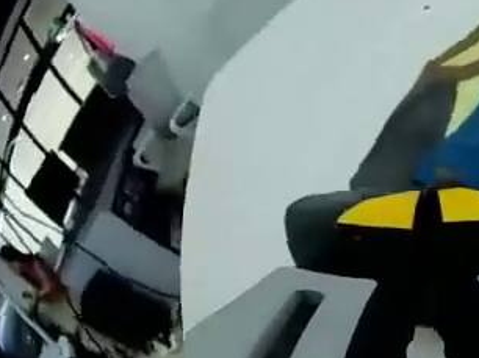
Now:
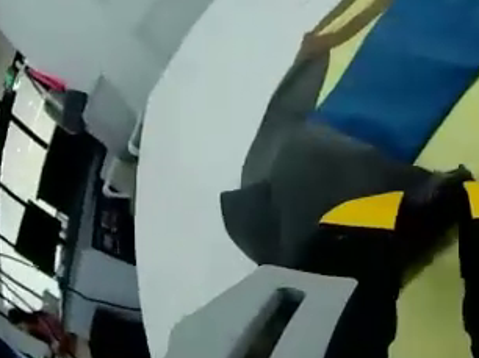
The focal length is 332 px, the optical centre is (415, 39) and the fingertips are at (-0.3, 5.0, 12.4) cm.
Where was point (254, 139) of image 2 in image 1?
[366, 156]
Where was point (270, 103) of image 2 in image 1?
[386, 125]
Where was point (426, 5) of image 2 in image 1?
out of view
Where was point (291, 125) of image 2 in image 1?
[415, 150]
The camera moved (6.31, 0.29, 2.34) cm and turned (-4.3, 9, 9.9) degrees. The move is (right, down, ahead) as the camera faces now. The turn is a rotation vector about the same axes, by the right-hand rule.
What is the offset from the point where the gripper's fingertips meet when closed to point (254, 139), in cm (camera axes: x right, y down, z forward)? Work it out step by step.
In image 1: (366, 156)
Lens distortion: too large to triangulate
Depth by eye ≈ 23.3 cm
Right of the camera ≈ -12.8 cm
Down from the camera ≈ 8.0 cm
From the fingertips = (right, down, depth) - fingertips = (-12.8, 8.0, 23.3) - (-0.3, 5.0, 12.4) = (-12.5, 3.0, 10.9) cm
Between the fingers? no
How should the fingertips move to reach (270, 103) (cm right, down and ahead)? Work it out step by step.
In image 1: (386, 125)
Lens distortion: too large to triangulate
Depth by eye ≈ 25.7 cm
Right of the camera ≈ -12.3 cm
Down from the camera ≈ 5.4 cm
From the fingertips = (right, down, depth) - fingertips = (-12.3, 5.4, 25.7) - (-0.3, 5.0, 12.4) = (-12.0, 0.4, 13.3) cm
Between the fingers? no
